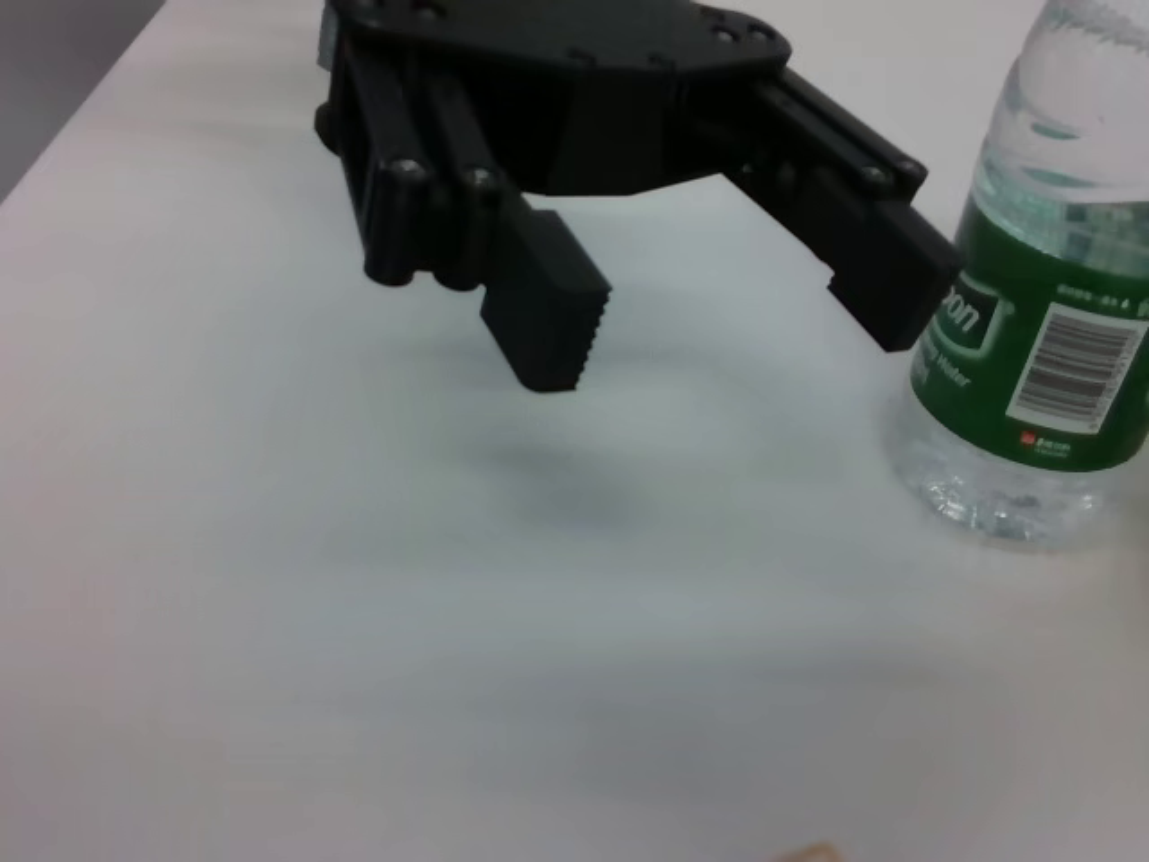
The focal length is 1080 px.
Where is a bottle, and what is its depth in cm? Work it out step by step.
Location: (1031, 342)
Opposite edges: (1019, 54), (1019, 539)
Span in the image = 539 - 54 = 485 px
True span ≈ 11.8 cm
Distance from the camera = focal length × true span / span in the image = 1080 × 11.8 / 485 = 26.3 cm
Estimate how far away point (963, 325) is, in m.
0.26
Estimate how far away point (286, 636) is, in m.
0.24
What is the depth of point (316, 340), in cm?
32.5
